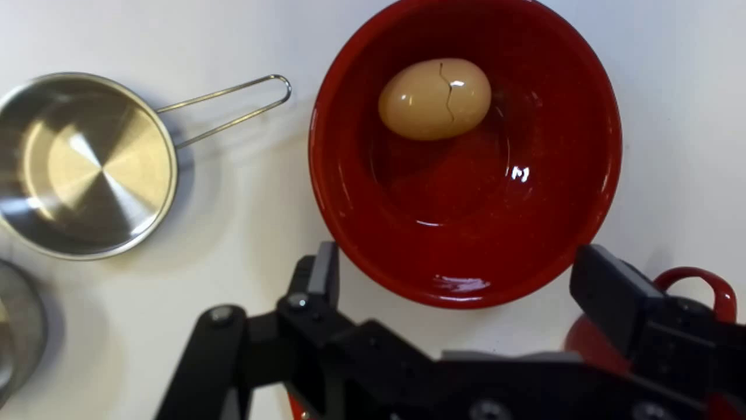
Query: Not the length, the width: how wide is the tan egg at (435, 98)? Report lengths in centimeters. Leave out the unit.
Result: 4.0
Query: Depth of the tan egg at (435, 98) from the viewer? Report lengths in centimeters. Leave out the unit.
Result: 20.8
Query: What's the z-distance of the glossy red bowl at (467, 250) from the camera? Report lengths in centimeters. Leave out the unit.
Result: 24.6
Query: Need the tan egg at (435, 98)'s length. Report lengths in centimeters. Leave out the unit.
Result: 5.8
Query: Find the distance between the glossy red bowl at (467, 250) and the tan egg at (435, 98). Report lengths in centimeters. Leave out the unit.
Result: 8.9
